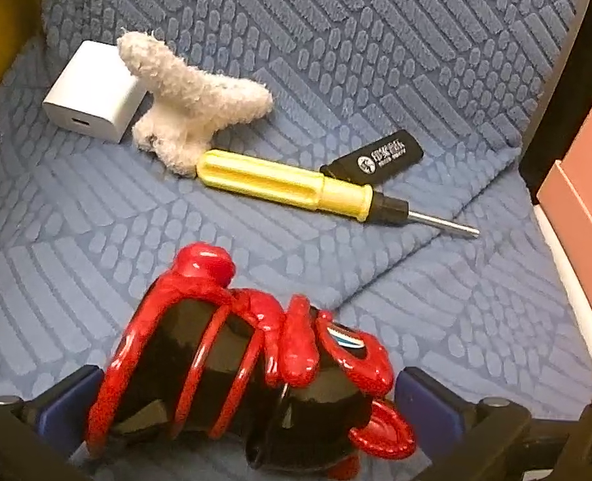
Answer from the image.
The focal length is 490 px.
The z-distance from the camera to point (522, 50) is 315 millimetres.
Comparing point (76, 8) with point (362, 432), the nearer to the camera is point (362, 432).
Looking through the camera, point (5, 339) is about 182 millimetres away.
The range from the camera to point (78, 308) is 204 millimetres.
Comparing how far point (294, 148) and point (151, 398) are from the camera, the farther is point (294, 148).
